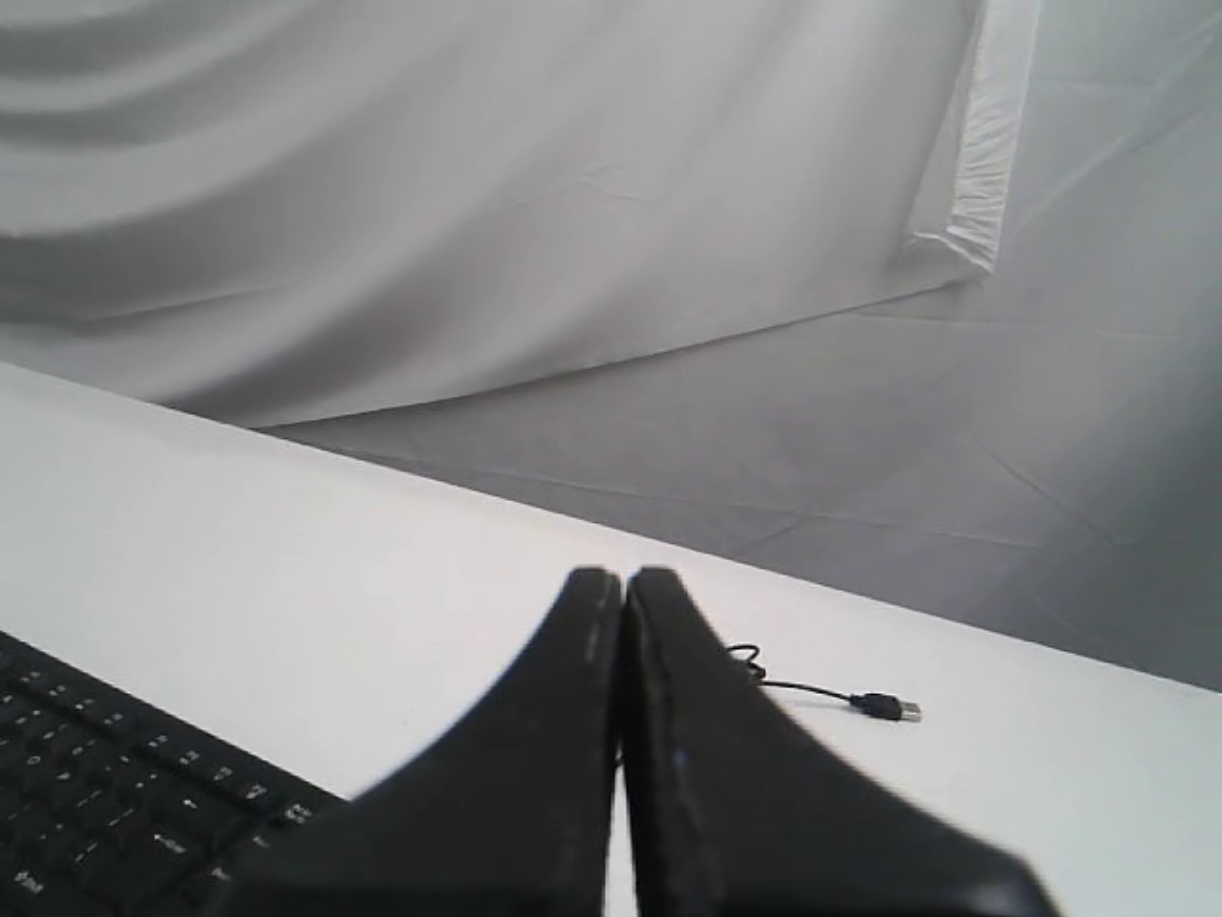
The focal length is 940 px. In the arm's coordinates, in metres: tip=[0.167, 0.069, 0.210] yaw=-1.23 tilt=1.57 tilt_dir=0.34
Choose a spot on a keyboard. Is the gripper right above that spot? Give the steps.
Keyboard: pixel (134, 812)
Going straight down, the gripper lands: below the picture
Error right in the picture ≈ -0.164 m
Error up in the picture ≈ 0.201 m
Picture right, in the arm's axes = (cos(yaw), sin(yaw)) = (cos(-1.23), sin(-1.23)) = (0.334, -0.942)
Picture up, in the arm's axes = (-sin(yaw), cos(yaw)) = (0.942, 0.334)
Move = error right · picture right + error up · picture up = -0.164 · (0.334, -0.942) + 0.201 · (0.942, 0.334) = (0.135, 0.222) m
New position = tip + move = (0.167, 0.069) + (0.135, 0.222) = (0.302, 0.291) m
Length of the move = √(0.135² + 0.222²) = 0.260 m
Lined up (within 0.02 m)? 0.260 ≥ 0.02, so no
